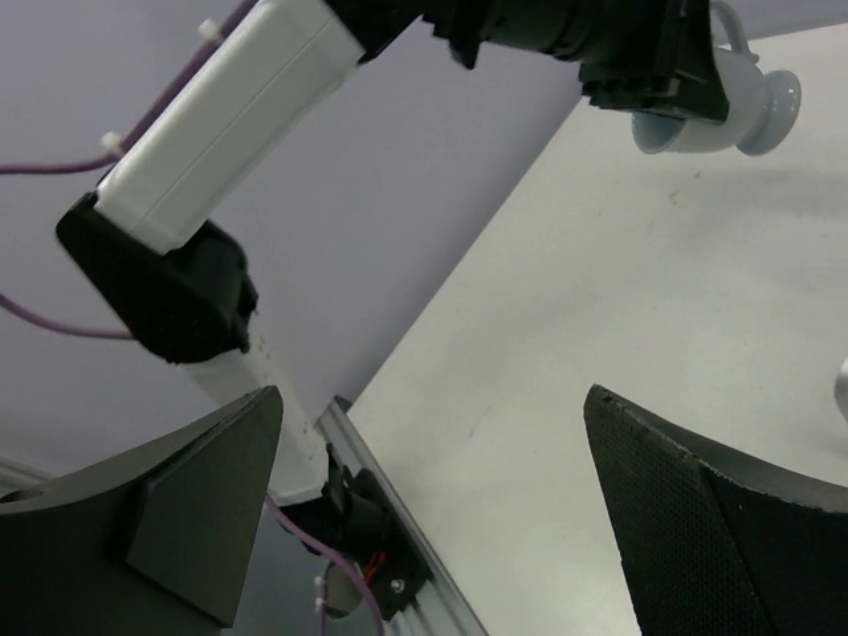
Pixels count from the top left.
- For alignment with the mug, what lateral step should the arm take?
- Right: 24.7cm
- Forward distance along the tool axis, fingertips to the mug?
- 29.4cm
